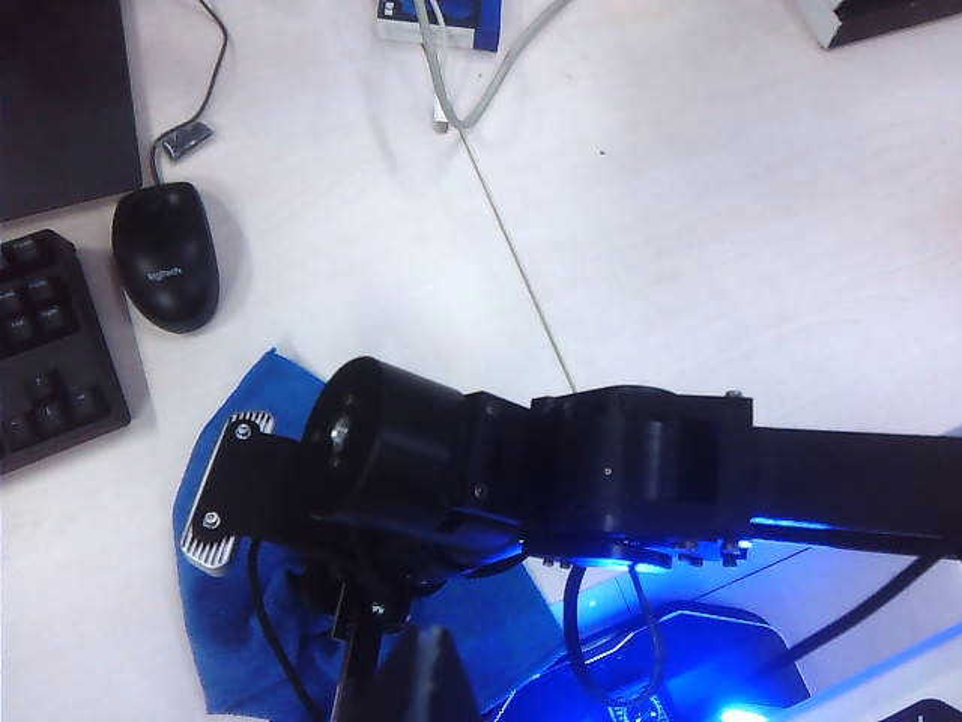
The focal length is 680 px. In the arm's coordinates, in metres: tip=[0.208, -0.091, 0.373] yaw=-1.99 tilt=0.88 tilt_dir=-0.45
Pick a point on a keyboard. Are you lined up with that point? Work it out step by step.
Keyboard: pixel (62, 397)
Going straight down, the gripper lands at: (451, 632)
Gap right in the picture ≈ -0.243 m
Gap up in the picture ≈ 0.128 m
Picture right, in the arm's axes = (cos(yaw), sin(yaw)) = (cos(-1.99), sin(-1.99)) = (-0.407, -0.913)
Picture up, in the arm's axes = (-sin(yaw), cos(yaw)) = (0.913, -0.407)
Move = gap right × picture right + gap up × picture up = -0.243 × (-0.407, -0.913) + 0.128 × (0.913, -0.407) = (0.216, 0.170) m
New position = tip + move = (0.208, -0.091) + (0.216, 0.170) = (0.424, 0.079) m
Length of the move = √(0.216² + 0.170²) = 0.275 m
Lined up (within 0.02 m)? 0.275 ≥ 0.02, so no
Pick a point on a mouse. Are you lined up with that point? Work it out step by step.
Mouse: pixel (166, 256)
Going straight down, the gripper lands at: (451, 632)
Gap right in the picture ≈ -0.195 m
Gap up in the picture ≈ 0.223 m
Picture right, in the arm's axes = (cos(yaw), sin(yaw)) = (cos(-1.99), sin(-1.99)) = (-0.407, -0.913)
Picture up, in the arm's axes = (-sin(yaw), cos(yaw)) = (0.913, -0.407)
Move = gap right × picture right + gap up × picture up = -0.195 × (-0.407, -0.913) + 0.223 × (0.913, -0.407) = (0.283, 0.087) m
New position = tip + move = (0.208, -0.091) + (0.283, 0.087) = (0.491, -0.004) m
Length of the move = √(0.283² + 0.087²) = 0.296 m
Lined up (within 0.02 m)? 0.296 ≥ 0.02, so no
